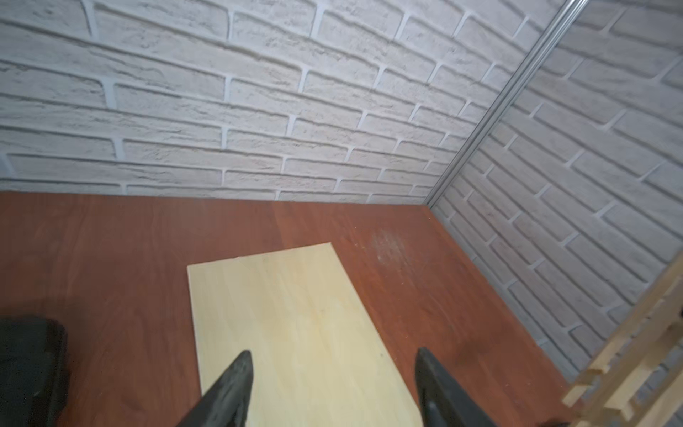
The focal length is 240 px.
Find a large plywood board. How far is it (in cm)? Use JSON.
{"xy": [278, 304], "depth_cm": 44.1}
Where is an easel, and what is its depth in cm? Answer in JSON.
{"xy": [610, 404], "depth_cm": 25.6}
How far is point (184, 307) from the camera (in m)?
0.39
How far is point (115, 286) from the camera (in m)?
0.37
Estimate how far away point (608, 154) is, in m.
0.54
